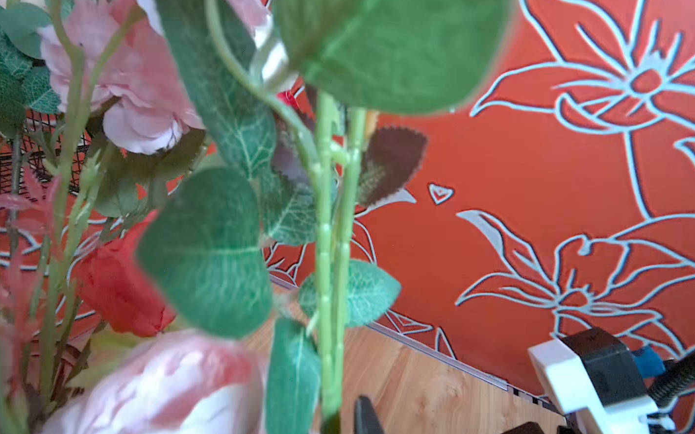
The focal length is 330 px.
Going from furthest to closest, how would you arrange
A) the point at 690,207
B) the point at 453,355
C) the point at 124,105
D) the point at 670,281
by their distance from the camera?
the point at 453,355, the point at 670,281, the point at 690,207, the point at 124,105

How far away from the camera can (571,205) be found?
0.509 metres

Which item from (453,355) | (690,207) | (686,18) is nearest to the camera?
(686,18)

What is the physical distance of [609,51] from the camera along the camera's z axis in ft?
1.458

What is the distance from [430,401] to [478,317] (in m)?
0.186

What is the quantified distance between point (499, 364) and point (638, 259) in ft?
0.902

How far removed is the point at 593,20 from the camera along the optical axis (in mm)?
442

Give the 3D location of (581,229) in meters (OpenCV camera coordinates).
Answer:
(0.347, 0.019, 0.513)

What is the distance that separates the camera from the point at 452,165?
0.562 metres

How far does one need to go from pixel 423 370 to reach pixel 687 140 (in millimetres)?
460

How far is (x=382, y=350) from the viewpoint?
580mm

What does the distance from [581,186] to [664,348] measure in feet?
0.860

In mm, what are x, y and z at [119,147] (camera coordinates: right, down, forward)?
(-118, -33, 164)

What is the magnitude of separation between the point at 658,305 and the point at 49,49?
0.713 meters

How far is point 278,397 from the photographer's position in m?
0.064

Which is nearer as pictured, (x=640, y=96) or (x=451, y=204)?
(x=640, y=96)

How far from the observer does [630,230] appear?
49.0 centimetres

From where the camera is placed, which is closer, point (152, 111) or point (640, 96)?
point (152, 111)

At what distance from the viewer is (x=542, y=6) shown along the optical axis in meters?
0.458

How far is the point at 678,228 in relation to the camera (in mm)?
469

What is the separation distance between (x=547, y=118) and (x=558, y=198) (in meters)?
0.112

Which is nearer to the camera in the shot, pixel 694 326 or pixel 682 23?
pixel 682 23

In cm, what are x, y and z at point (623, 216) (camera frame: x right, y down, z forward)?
(38.8, 0.1, 48.9)
